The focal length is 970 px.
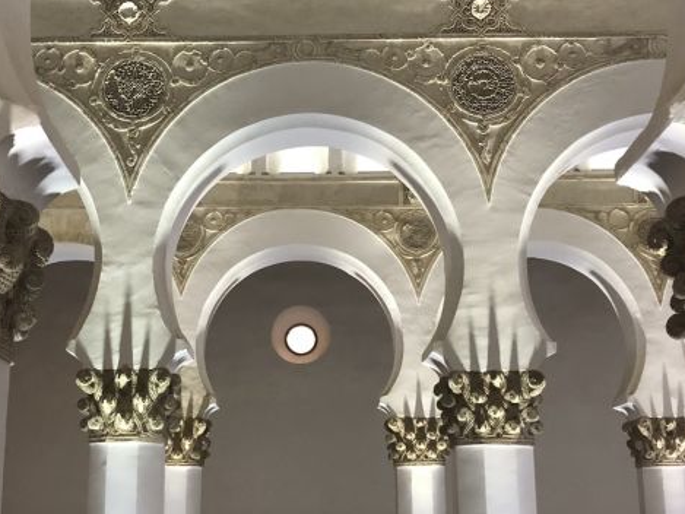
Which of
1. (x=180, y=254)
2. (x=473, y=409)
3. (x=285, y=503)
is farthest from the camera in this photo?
(x=285, y=503)

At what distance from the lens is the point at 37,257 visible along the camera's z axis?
2.91 meters

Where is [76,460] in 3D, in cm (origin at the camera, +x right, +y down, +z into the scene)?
(-334, 256, 1192)

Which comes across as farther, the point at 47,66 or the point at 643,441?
the point at 643,441

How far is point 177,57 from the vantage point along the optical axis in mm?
6027

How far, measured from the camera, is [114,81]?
235 inches

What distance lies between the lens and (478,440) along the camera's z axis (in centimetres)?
565

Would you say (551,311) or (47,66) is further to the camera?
(551,311)

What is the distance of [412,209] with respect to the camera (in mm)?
8918

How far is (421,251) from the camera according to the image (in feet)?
28.8

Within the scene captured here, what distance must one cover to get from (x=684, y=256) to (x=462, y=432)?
294 cm

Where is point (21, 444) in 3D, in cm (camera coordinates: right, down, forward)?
(-405, 236, 1192)

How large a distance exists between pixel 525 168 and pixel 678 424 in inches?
151

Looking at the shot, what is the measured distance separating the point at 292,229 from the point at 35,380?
17.1 ft

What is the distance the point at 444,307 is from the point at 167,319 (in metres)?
1.64

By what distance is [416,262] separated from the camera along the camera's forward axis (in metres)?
8.75

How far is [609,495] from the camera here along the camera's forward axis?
39.8 ft

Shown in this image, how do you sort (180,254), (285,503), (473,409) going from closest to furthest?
(473,409)
(180,254)
(285,503)

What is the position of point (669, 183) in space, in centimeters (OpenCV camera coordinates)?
(98, -22, 301)

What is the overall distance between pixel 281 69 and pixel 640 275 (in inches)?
164

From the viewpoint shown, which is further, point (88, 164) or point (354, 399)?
point (354, 399)

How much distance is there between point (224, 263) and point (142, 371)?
9.47 ft

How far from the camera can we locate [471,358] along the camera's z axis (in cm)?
567
